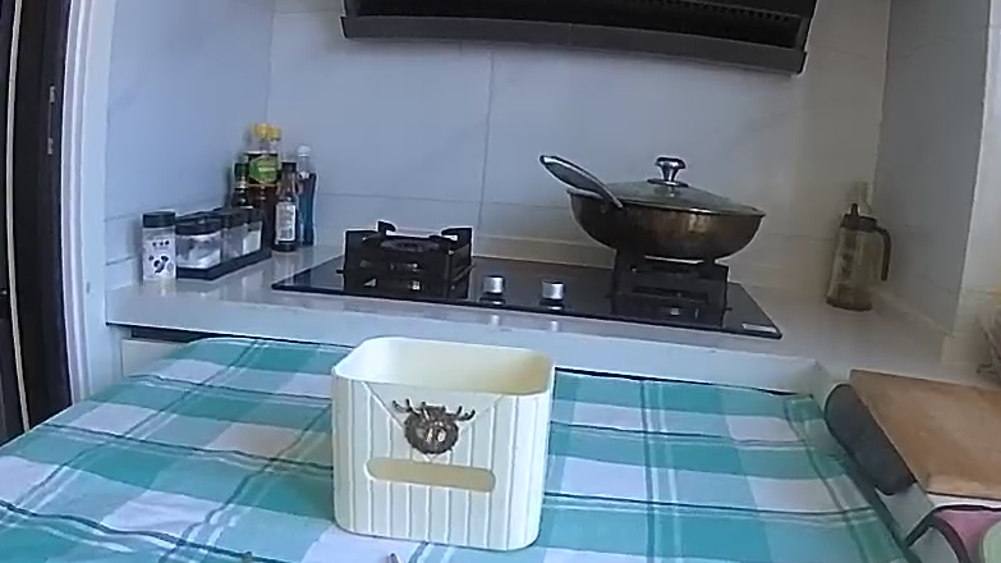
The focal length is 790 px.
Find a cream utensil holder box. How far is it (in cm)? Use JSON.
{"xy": [436, 424], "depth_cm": 55.7}
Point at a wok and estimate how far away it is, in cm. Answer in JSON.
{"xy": [664, 215], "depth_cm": 113.1}
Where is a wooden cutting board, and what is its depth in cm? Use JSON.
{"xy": [968, 440], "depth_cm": 66.7}
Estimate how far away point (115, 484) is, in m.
0.61
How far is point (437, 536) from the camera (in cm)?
58.8
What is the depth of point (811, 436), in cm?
86.5
